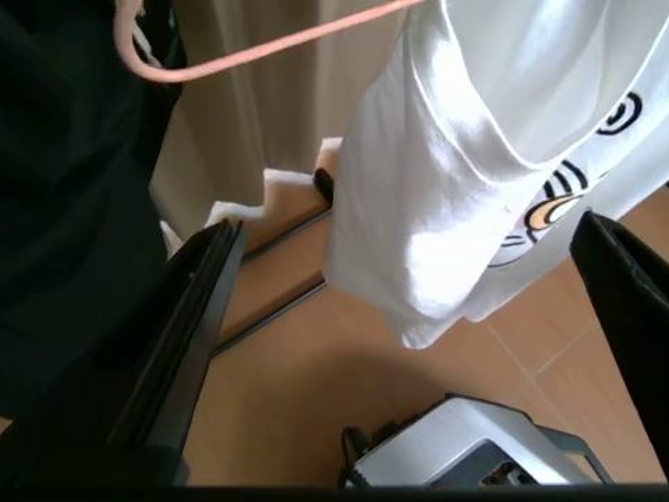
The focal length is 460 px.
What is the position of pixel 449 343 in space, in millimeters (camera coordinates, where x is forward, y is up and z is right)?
(1144, -240, 299)

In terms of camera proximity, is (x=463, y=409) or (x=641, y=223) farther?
(x=641, y=223)

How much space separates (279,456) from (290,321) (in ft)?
1.025

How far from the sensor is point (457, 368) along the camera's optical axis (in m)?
1.116

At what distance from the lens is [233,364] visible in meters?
1.098

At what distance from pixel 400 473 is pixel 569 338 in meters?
0.672

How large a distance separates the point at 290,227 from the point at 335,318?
10.82 inches

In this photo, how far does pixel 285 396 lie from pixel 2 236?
0.852 meters

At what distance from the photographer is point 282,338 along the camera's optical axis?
1129 mm

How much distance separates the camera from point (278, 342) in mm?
1125

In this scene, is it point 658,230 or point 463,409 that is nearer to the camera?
point 463,409

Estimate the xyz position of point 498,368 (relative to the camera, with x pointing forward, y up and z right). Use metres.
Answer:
(1.122, -0.303, 0.421)

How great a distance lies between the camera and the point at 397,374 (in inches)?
43.32

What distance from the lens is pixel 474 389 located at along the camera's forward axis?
109.7cm

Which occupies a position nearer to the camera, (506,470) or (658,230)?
(506,470)

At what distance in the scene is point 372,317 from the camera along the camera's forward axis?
3.808 feet

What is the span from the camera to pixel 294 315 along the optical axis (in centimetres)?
115.4

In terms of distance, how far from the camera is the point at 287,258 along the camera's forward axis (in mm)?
1206

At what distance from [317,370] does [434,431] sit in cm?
36.8

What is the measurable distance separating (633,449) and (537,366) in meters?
0.300

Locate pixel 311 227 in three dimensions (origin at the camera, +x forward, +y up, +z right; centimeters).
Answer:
(124.6, 6.3, -6.0)
